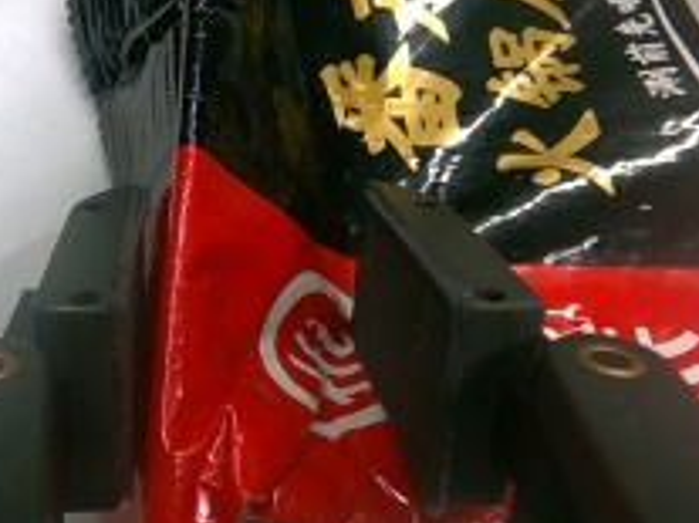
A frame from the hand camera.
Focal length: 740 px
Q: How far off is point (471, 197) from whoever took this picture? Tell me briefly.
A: Point (471, 197) sits about 4.5 inches away.
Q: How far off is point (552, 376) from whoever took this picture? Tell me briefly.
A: Point (552, 376) sits about 2.9 inches away.
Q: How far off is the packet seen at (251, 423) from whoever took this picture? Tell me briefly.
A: The packet seen at (251, 423) sits about 3.2 inches away.
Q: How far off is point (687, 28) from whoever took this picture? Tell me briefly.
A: Point (687, 28) sits about 5.8 inches away.
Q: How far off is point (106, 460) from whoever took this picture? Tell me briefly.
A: Point (106, 460) sits about 2.7 inches away.
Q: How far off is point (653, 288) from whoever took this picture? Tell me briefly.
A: Point (653, 288) sits about 4.6 inches away.
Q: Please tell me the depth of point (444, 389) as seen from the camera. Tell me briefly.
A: It's about 3.1 inches away.
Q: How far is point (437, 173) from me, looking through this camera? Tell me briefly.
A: I'd say 4.6 inches.
